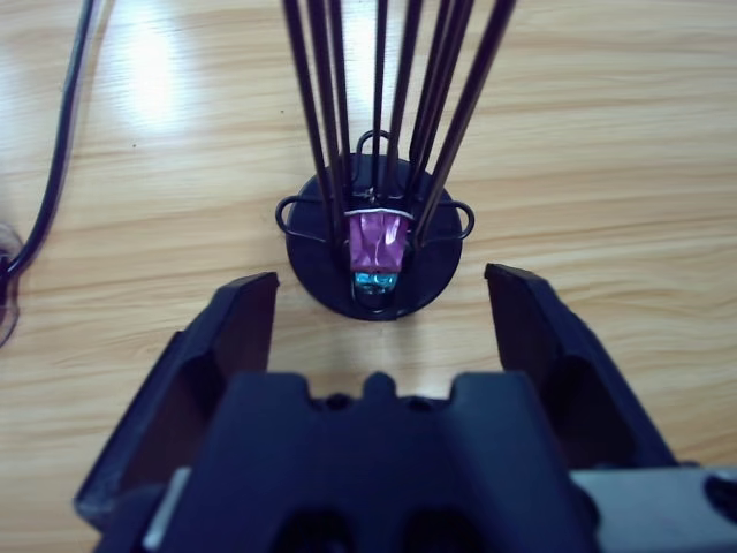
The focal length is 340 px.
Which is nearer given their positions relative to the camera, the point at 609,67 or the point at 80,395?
the point at 80,395

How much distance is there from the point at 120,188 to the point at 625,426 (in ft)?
0.919

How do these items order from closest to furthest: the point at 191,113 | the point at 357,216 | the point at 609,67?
the point at 357,216 < the point at 191,113 < the point at 609,67

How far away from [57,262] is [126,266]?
4.3cm

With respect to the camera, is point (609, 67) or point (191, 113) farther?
point (609, 67)

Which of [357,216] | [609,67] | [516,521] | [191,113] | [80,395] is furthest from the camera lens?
[609,67]

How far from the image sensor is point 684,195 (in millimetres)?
242

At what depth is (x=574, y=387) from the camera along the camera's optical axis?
8.5 centimetres

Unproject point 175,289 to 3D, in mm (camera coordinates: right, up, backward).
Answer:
(-122, 2, -206)

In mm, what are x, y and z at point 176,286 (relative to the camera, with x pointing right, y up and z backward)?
(-122, 4, -206)

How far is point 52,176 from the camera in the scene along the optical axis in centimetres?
21.2

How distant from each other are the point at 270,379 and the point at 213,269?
17.1 centimetres

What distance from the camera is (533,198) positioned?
23.4 cm

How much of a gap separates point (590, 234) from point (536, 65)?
142 millimetres

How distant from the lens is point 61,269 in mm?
205

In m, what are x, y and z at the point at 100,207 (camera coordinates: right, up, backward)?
(-0.177, 0.054, -0.215)

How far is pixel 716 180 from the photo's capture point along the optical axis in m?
0.247

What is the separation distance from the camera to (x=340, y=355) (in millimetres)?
202

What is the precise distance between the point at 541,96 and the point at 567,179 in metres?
0.070

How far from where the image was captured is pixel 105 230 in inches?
8.35

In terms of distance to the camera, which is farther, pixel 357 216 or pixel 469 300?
pixel 469 300

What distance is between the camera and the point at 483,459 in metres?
0.050

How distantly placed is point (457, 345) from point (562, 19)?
285mm
